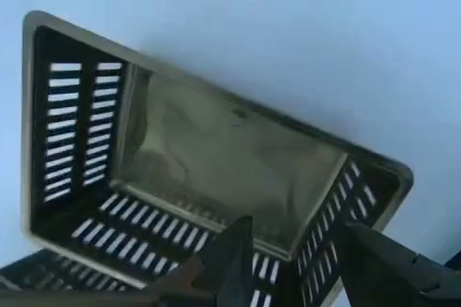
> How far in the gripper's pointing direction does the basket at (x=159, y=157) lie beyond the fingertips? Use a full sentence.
Depth-wise, along the approach, the basket at (x=159, y=157) lies in front of the fingers by 5.2 inches.
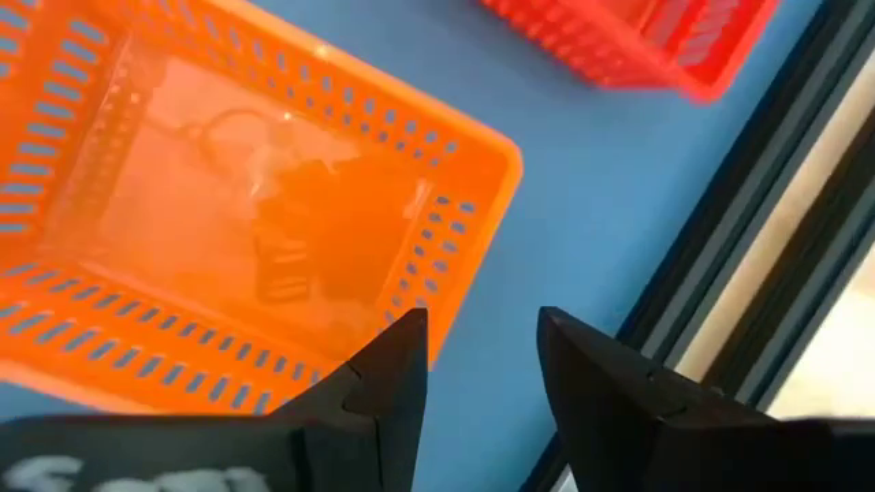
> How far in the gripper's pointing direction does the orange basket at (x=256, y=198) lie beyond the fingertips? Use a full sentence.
Depth-wise, along the approach, the orange basket at (x=256, y=198) lies in front of the fingers by 2.9 inches.
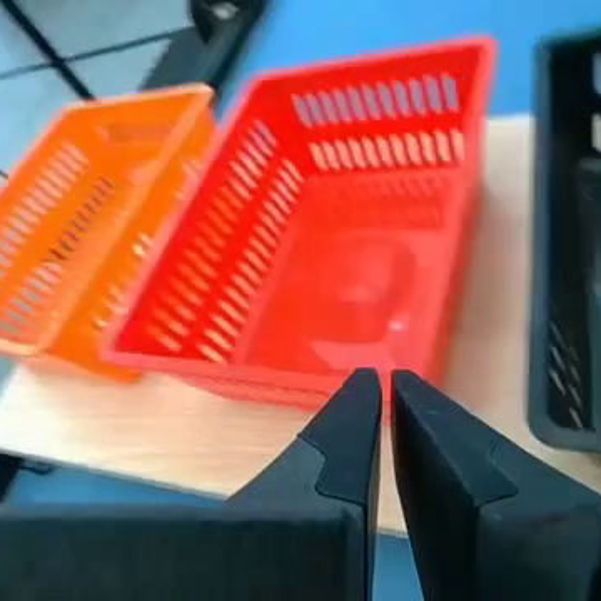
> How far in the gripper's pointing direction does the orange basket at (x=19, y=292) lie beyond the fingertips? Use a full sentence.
Depth-wise, along the approach, the orange basket at (x=19, y=292) lies in front of the fingers by 6.8 inches.
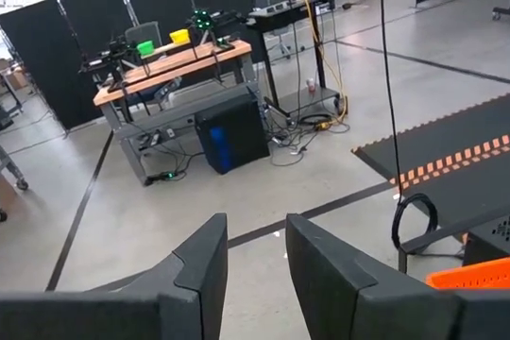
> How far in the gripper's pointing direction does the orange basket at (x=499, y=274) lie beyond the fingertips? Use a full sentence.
Depth-wise, along the approach, the orange basket at (x=499, y=274) lies in front of the fingers by 6.6 inches.
